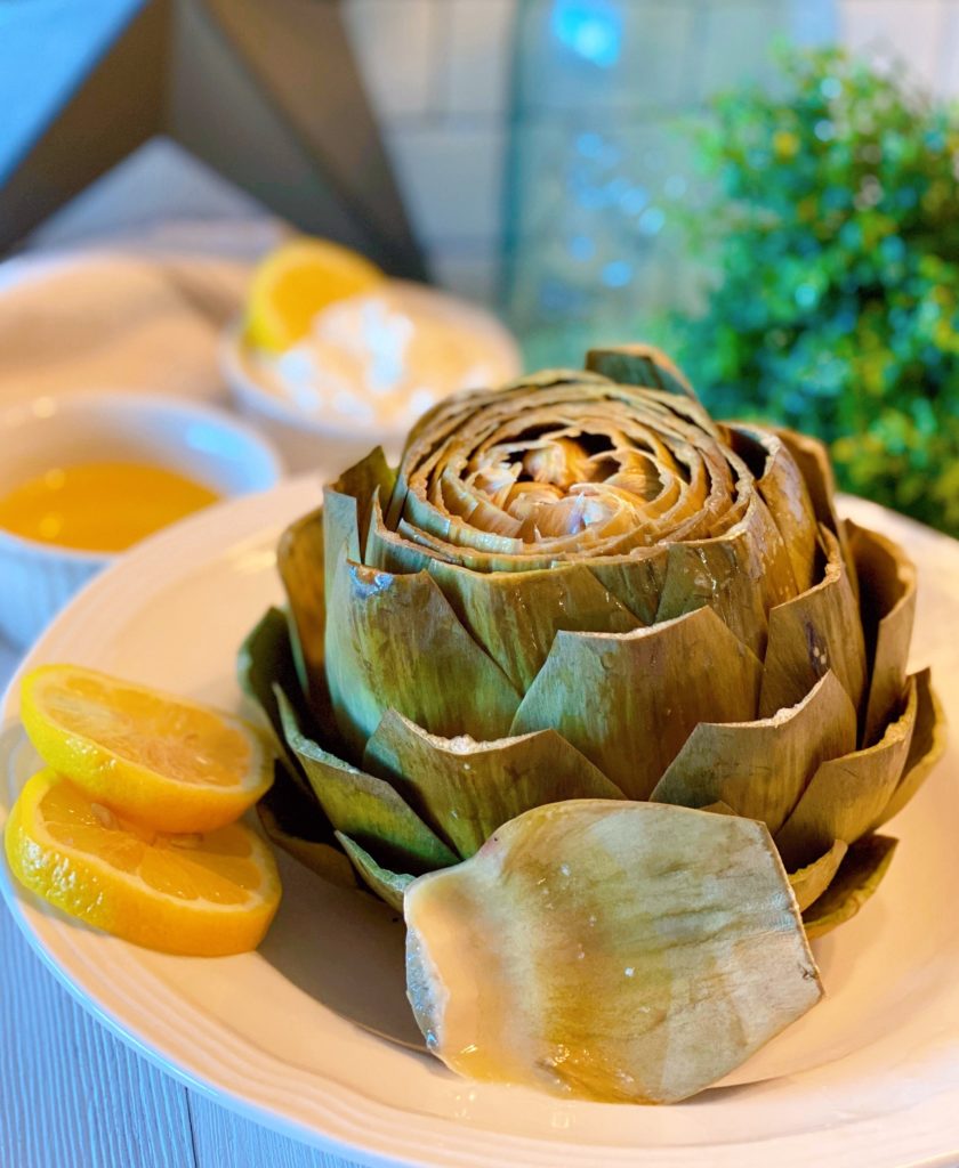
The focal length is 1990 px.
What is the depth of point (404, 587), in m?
0.333
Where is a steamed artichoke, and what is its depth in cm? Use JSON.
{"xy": [591, 655], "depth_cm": 32.4}
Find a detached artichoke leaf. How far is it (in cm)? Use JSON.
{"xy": [607, 951], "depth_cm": 32.3}
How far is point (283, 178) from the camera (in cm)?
64.4
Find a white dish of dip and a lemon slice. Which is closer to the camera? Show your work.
White dish of dip: pixel (367, 372), depth ≈ 59.4 cm
Lemon slice: pixel (144, 748), depth ≈ 36.1 cm
Depths: 36.1 < 59.4
Closer to the camera: lemon slice
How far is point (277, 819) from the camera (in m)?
0.364
